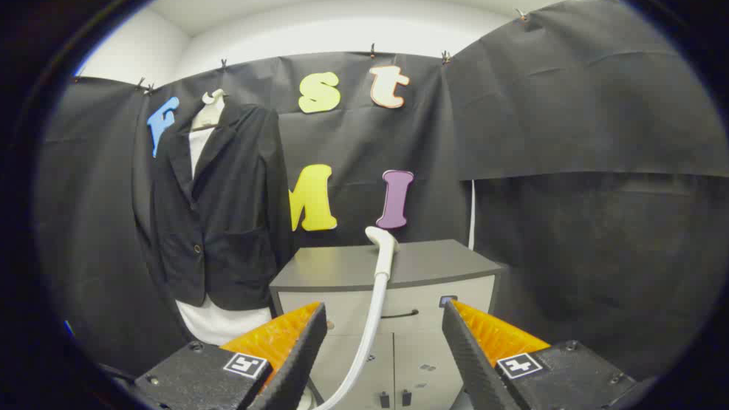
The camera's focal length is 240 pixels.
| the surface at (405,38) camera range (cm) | 97.8 |
